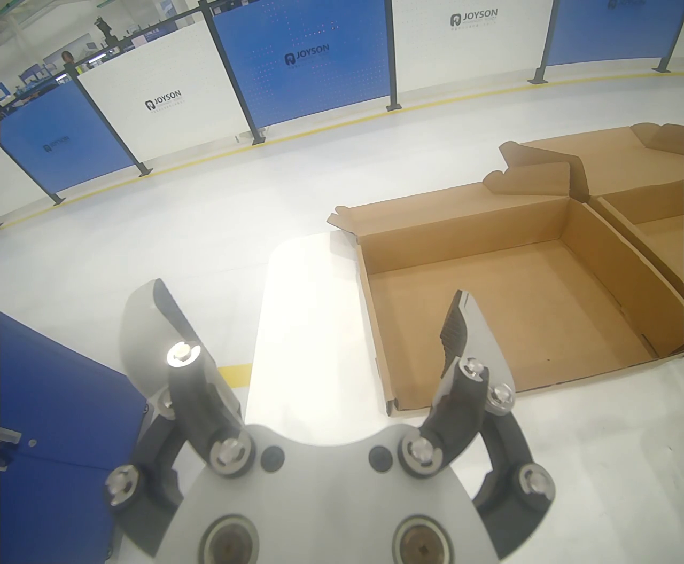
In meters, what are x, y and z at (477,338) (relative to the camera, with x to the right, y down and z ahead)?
(0.055, 0.021, 0.093)

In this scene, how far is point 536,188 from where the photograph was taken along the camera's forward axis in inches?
14.65

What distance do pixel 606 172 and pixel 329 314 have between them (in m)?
0.49

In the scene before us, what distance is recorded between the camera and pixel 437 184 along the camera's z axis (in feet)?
5.54

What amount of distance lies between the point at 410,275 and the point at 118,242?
264.0cm

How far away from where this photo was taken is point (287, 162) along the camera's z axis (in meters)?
2.38

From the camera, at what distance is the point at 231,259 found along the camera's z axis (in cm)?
167.1

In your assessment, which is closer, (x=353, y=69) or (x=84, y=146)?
(x=353, y=69)

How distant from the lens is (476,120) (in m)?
2.13

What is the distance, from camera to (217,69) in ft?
7.63

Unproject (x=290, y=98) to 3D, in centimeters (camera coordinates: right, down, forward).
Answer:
(-40.8, -186.4, 252.8)

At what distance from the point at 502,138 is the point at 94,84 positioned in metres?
3.83

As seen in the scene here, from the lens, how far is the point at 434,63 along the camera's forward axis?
2294 millimetres

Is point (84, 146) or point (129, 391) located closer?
point (129, 391)

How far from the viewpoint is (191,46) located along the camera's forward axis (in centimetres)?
215.8

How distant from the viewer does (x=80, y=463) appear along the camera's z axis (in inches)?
30.65

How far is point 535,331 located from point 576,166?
254mm

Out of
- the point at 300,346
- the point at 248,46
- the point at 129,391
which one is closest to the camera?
the point at 300,346

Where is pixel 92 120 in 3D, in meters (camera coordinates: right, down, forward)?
(-2.633, -1.778, 2.595)

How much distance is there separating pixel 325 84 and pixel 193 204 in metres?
1.72

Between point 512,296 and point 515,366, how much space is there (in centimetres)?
10.1

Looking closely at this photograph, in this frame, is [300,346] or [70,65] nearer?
[300,346]

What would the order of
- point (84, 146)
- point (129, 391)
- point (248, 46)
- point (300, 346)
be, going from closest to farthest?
1. point (300, 346)
2. point (129, 391)
3. point (248, 46)
4. point (84, 146)
